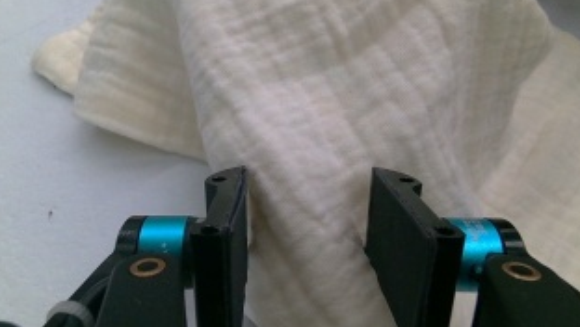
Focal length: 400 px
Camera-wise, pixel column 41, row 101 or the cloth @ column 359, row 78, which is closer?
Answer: the cloth @ column 359, row 78
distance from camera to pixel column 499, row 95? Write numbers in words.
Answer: seven inches
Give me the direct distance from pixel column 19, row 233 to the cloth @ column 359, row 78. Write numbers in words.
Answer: five inches
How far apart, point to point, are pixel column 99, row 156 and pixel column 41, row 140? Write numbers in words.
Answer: one inch
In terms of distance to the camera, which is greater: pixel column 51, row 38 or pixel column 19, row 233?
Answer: pixel column 51, row 38
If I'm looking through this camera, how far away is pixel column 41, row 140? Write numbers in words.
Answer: six inches
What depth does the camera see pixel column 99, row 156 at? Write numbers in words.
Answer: six inches
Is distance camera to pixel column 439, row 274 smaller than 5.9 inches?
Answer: yes
